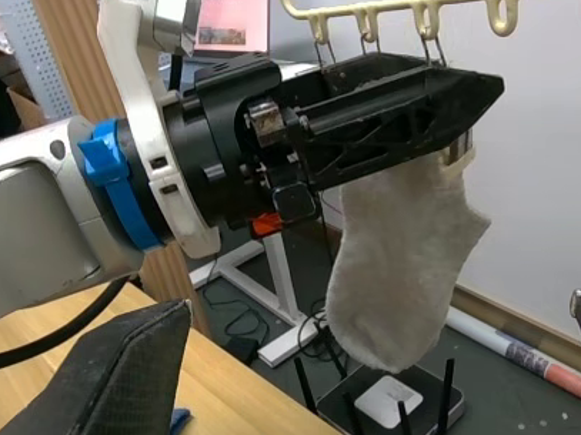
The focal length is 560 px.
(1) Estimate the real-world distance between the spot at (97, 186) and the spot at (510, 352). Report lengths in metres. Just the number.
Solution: 1.124
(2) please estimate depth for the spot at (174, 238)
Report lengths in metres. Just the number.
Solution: 0.209
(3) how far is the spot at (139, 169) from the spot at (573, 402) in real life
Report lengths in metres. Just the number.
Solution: 1.098
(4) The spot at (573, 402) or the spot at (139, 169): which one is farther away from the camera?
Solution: spot at (573, 402)
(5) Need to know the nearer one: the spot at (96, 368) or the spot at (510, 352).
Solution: spot at (96, 368)
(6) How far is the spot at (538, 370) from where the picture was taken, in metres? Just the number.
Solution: 1.082
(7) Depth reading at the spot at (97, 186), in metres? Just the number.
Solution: 0.193
